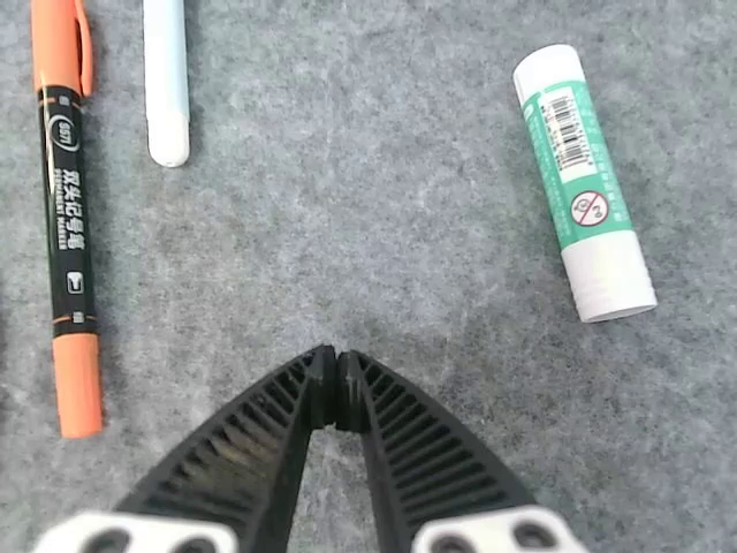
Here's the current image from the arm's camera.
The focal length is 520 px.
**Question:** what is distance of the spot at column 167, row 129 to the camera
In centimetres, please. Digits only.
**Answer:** 15.5

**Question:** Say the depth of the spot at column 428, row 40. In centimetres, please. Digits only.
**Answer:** 17.5

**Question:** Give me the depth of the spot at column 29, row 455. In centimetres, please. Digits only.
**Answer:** 13.4

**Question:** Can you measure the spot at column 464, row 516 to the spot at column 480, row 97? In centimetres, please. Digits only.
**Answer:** 13.4

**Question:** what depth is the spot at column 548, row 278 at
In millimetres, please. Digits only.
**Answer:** 155

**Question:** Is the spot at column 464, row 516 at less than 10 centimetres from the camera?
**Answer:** yes

